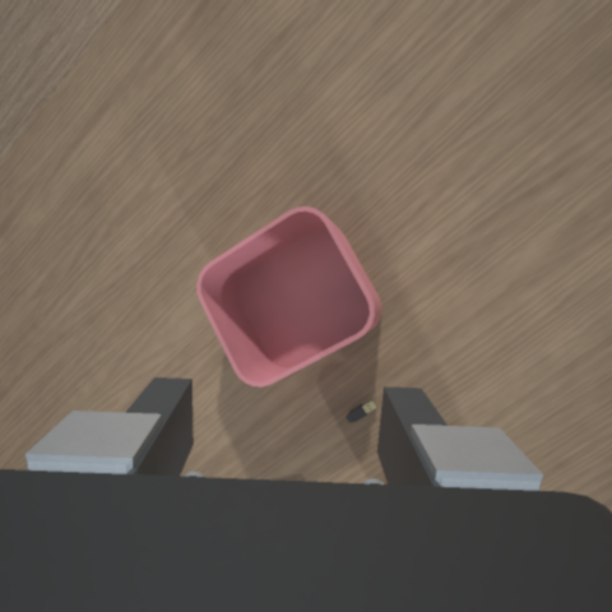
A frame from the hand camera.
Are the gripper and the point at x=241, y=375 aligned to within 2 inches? Nope.
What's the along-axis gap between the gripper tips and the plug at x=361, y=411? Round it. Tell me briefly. Something like 10 inches.
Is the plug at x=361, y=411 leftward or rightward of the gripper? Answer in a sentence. Pretty sure it's right.
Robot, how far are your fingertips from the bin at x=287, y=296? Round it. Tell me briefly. roughly 12 inches
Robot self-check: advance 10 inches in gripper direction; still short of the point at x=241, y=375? Nope.
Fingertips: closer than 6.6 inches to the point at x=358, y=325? Nope.
